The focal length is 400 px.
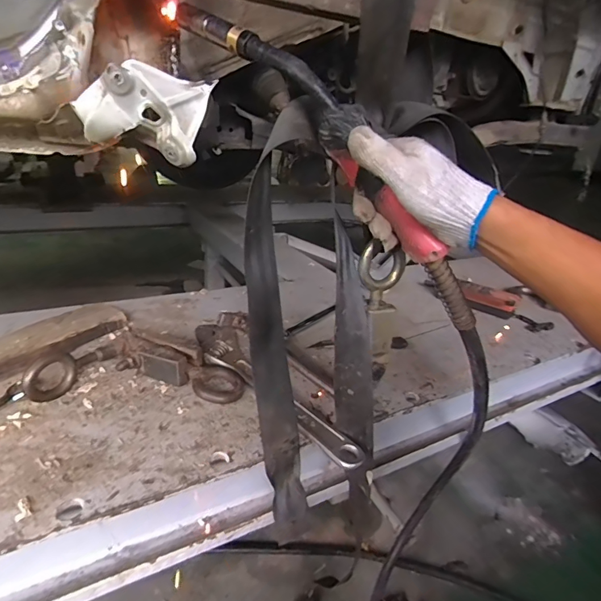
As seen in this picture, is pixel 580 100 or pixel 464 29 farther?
pixel 580 100

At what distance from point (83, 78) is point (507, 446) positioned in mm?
1480

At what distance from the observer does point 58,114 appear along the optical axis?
1.219ft

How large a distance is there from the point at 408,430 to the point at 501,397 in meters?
0.30

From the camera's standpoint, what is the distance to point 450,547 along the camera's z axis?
97.2cm

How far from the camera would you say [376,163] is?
13.74 inches

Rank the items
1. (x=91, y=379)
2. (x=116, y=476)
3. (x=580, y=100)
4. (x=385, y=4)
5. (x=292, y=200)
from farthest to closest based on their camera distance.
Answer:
(x=292, y=200) → (x=580, y=100) → (x=91, y=379) → (x=116, y=476) → (x=385, y=4)

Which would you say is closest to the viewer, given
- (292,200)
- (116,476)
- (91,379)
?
(116,476)

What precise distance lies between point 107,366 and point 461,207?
53.2 cm

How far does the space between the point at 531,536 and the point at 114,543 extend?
1.03 m

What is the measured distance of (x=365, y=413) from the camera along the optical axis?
19.35 inches

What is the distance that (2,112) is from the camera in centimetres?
35.4

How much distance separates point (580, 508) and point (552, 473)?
0.15 meters

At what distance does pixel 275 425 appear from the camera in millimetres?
469

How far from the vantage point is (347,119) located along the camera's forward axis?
362 mm

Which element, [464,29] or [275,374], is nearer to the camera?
[275,374]

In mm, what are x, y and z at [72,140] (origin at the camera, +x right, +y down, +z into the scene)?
(-237, -167, 419)

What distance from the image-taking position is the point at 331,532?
977 mm

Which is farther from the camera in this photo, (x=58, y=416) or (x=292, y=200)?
(x=292, y=200)

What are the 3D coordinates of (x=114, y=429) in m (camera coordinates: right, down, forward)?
(-0.226, 0.157, 0.490)

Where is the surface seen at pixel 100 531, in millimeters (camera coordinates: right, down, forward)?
(-229, 265, 463)

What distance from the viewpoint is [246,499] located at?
1.789ft

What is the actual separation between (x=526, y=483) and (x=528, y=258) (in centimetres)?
113.0
